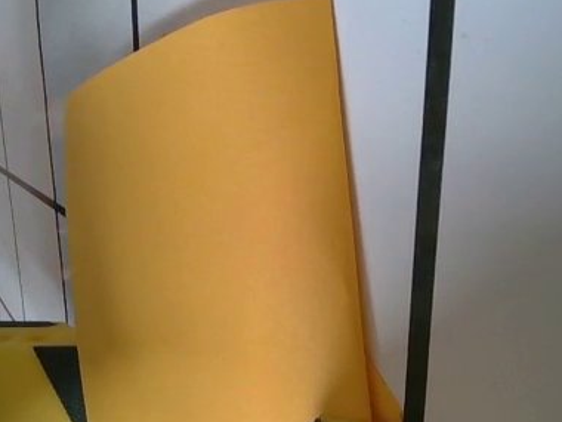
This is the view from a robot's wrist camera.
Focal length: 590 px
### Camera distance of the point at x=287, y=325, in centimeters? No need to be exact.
Its depth is about 10 cm.

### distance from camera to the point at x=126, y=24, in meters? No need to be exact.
That's 0.15 m.

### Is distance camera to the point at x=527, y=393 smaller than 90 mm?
yep

